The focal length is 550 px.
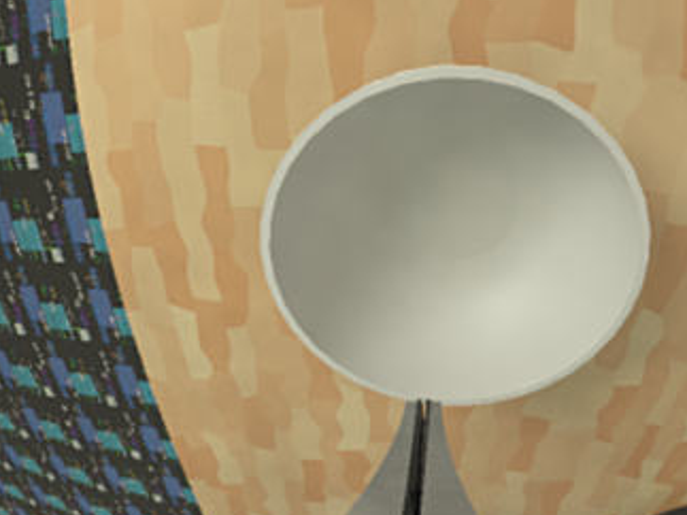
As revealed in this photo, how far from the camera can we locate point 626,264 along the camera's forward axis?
0.172m

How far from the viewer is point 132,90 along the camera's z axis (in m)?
0.215

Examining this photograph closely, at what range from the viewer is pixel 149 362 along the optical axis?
0.968 feet

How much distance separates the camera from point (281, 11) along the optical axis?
0.625ft

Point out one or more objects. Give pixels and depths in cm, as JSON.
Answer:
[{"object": "bowl", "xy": [456, 235], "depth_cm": 22.1}]

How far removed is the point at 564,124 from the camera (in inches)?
6.57

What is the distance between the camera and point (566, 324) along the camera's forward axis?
0.655 feet

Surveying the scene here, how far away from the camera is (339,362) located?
207 millimetres

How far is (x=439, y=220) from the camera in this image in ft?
0.717
